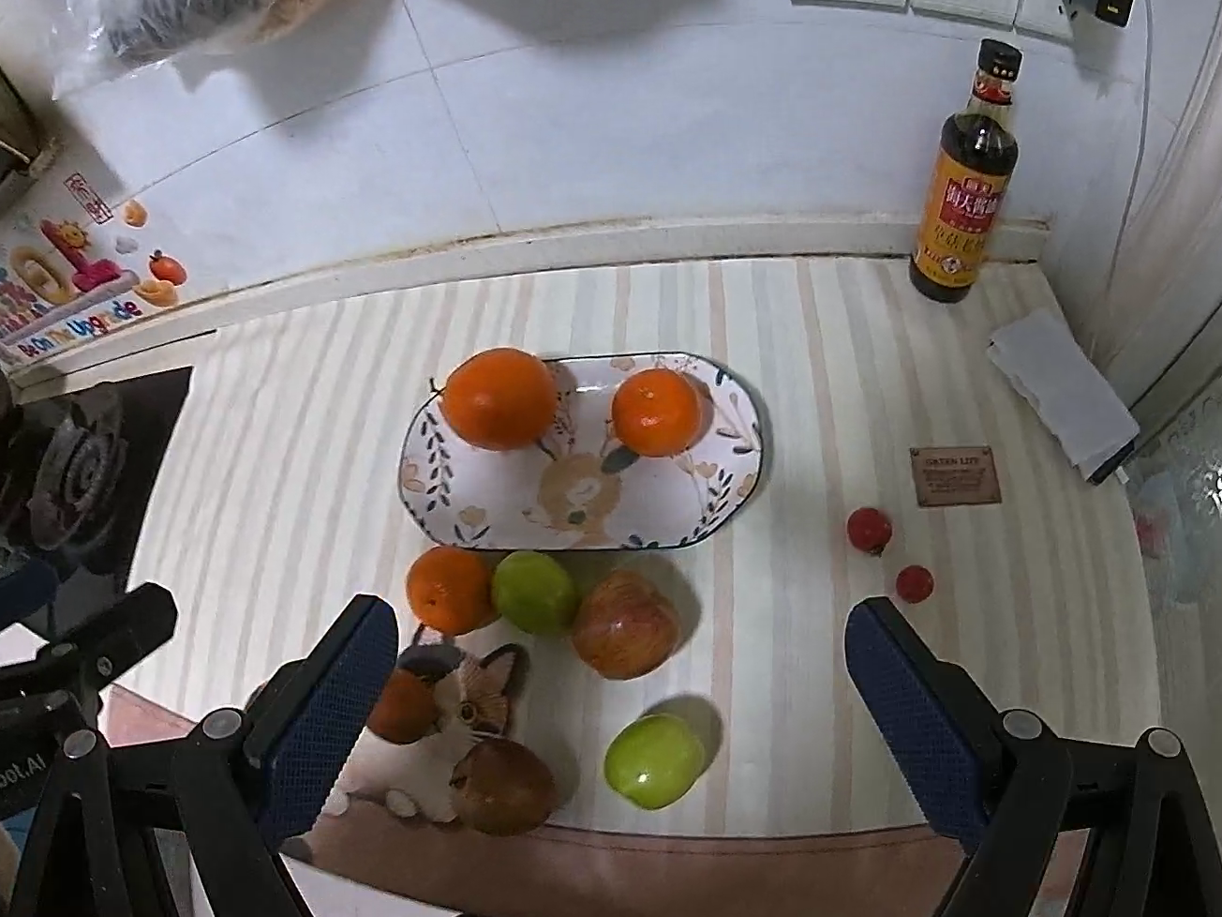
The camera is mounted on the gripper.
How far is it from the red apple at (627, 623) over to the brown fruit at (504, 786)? 12.2 centimeters.
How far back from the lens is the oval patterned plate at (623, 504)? 40.8 centimeters.
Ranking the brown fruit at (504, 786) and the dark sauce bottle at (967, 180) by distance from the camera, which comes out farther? The dark sauce bottle.
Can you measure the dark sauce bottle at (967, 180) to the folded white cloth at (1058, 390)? 18.9 centimeters.
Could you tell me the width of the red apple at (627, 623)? 6.1 centimeters.
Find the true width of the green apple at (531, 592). 5.4 centimeters.
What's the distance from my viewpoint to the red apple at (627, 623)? 31.9 centimeters.
